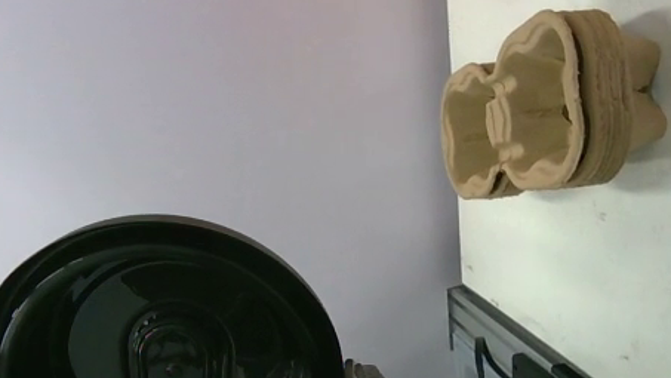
> width of the brown pulp cup carrier seen at x=550, y=117?
1) 6.9 cm 2) 10.5 cm
2
> What distance is the brown pulp cup carrier seen at x=550, y=117 from the camera at?
1) 40.4 cm 2) 10.6 cm 3) 78.7 cm 4) 20.7 cm
1
